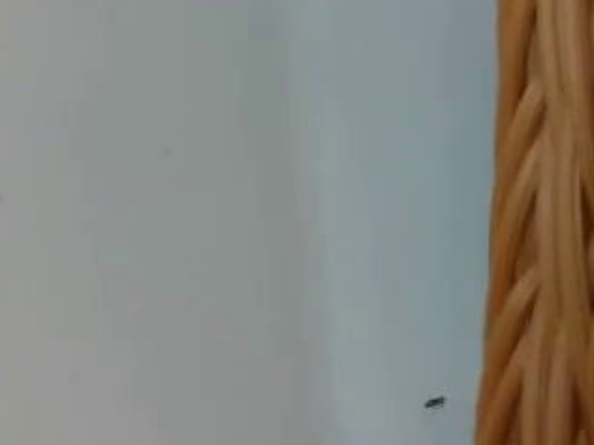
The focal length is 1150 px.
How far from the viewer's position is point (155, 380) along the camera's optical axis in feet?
1.034

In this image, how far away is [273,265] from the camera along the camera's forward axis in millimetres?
339

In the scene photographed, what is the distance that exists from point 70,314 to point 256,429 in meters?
0.067

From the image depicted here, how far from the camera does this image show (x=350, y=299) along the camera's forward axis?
13.98 inches

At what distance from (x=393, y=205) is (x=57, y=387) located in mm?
126

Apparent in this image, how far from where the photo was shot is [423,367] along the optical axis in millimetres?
370

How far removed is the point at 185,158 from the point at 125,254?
0.033m

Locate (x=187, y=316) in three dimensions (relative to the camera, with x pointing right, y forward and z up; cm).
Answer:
(-3.1, 32.2, -2.6)

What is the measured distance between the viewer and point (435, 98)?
383 millimetres

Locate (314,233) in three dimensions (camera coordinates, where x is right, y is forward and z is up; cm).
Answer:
(0.5, 34.9, -0.3)

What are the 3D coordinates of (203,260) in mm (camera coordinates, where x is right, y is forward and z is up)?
(-26, 326, -11)

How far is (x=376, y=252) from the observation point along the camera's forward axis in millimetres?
363

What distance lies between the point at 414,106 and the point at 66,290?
0.447ft

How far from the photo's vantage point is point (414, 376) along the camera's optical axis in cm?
36.8

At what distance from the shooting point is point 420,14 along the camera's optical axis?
15.05 inches

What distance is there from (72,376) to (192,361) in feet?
0.119

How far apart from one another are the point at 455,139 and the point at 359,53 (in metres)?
0.048

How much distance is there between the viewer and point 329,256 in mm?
351
